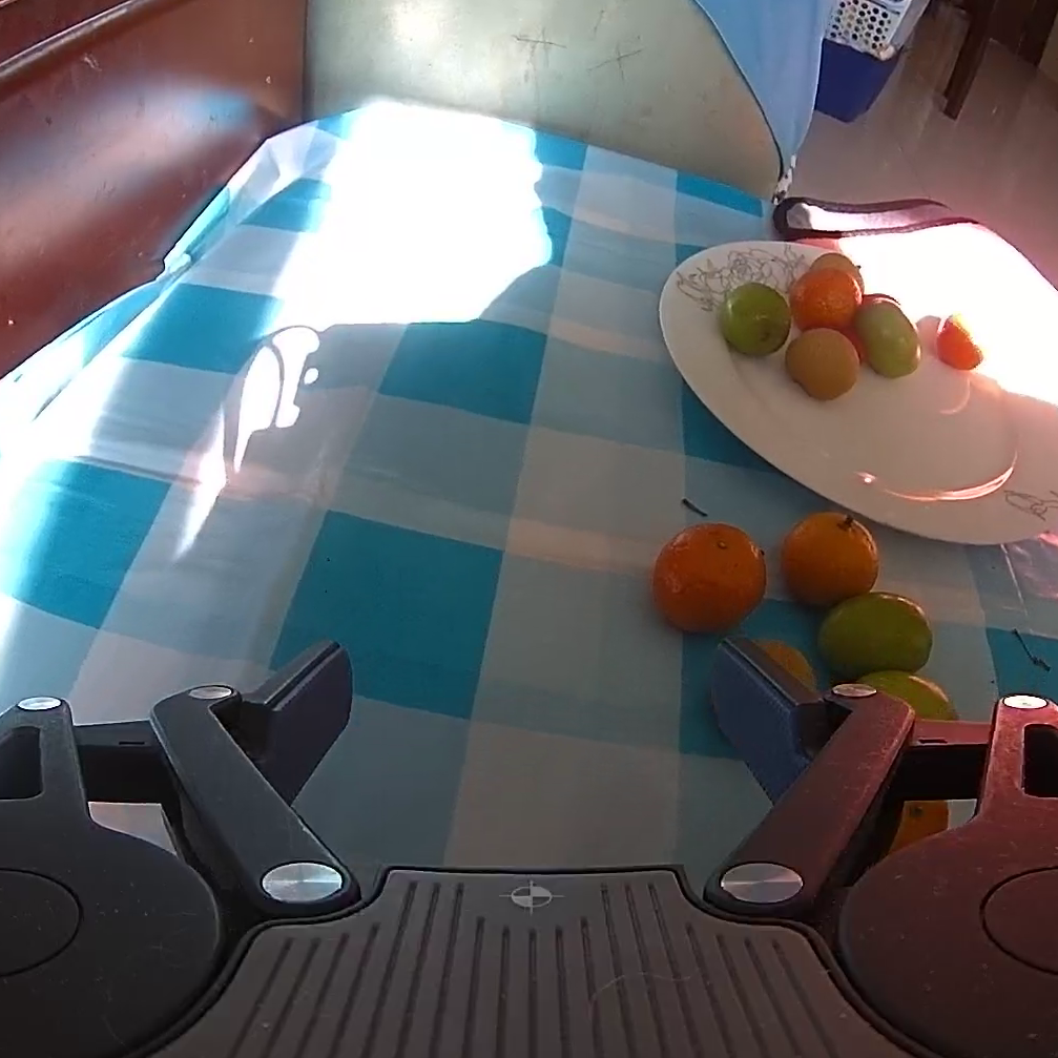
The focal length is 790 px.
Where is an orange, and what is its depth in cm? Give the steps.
Pixel: (710, 572)
Opposite edges: (652, 578), (766, 578)
Span in pixels = 766 − 652 = 114 px
Real span ≈ 3.3 cm
Distance from the camera = focal length × real span / span in pixels = 790 × 3.3 / 114 = 22.9 cm
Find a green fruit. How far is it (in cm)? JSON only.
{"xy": [868, 633], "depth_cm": 20.6}
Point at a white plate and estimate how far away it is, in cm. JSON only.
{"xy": [938, 453], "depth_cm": 29.3}
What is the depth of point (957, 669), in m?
0.223
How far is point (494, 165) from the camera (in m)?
0.424
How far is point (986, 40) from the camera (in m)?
1.814
